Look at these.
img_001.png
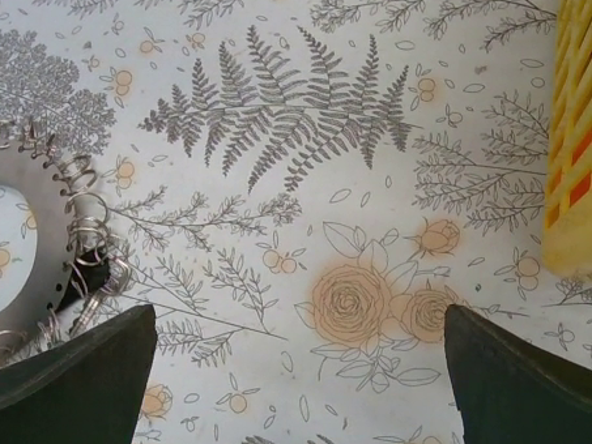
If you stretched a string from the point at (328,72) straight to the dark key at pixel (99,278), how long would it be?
0.174 metres
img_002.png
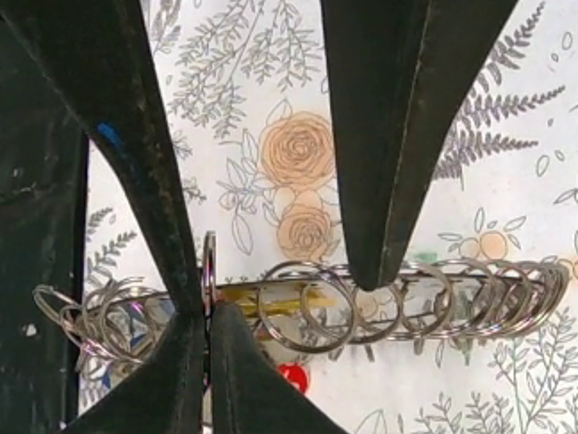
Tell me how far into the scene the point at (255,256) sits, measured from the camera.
Its depth is about 0.332 metres.
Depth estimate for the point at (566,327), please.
0.296 metres or so.
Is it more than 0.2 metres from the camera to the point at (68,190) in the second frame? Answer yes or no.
Yes
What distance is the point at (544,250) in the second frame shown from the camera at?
Looks like 0.305 metres.
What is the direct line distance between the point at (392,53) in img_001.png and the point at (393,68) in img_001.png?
Best guess: 0.010 metres.
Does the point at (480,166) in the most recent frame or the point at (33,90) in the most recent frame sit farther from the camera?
The point at (33,90) in the most recent frame is further.
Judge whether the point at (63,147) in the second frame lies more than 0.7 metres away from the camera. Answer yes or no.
No
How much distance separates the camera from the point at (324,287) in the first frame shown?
That's 0.265 metres.
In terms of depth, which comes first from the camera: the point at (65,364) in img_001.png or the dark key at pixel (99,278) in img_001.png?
The point at (65,364) in img_001.png is closer to the camera.
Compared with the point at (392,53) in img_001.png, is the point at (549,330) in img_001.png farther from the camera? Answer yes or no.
No
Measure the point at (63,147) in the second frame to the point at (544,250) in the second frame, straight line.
They're about 0.245 metres apart.
